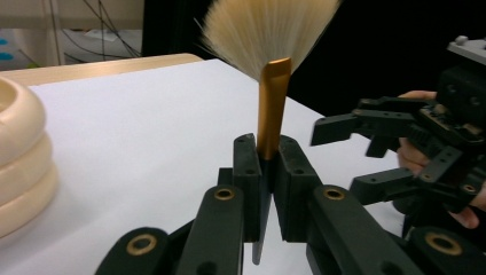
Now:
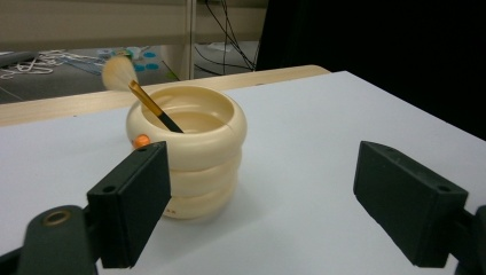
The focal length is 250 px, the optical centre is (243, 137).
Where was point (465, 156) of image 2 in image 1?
[309, 130]
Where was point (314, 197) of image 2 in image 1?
[161, 188]
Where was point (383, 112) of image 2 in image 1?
[247, 97]
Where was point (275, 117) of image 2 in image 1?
[130, 108]
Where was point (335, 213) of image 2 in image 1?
[182, 201]
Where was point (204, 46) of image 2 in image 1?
[80, 33]
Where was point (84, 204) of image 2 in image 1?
out of view
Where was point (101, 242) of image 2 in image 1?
on the gripper
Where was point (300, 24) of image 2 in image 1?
[182, 13]
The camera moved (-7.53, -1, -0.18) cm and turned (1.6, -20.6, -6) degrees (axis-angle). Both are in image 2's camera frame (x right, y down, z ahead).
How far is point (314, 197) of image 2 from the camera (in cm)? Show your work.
Same point in image 1: (161, 188)
Lens distortion: small
Without the rotation = (161, 188) rotated by (-1.6, 20.6, 6) degrees = (248, 189)
Shift in x = 248 - 314 = -66 px
Pixels from centre = 248 - 243 = 5 px
Depth = (focal length * move right - pixels from centre * move ahead) / shift = (250 * (-7.53) - 5 * (-0.18)) / (-66) = (-1882.5 - (-0.9)) / (-66) = -1881.6 / (-66) = 28.5 cm
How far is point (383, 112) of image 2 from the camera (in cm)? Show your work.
Same point in image 1: (247, 97)
Lens distortion: small
Without the rotation = (247, 97) rotated by (-1.6, 20.6, 6) degrees = (345, 107)
Shift in x = 345 - 383 = -38 px
Pixels from centre = 345 - 243 = 102 px
Depth = (focal length * move right - pixels from centre * move ahead) / shift = (250 * (-7.53) - 102 * (-0.18)) / (-38) = (-1882.5 - (-18.36)) / (-38) = -1864.14 / (-38) = 49.1 cm
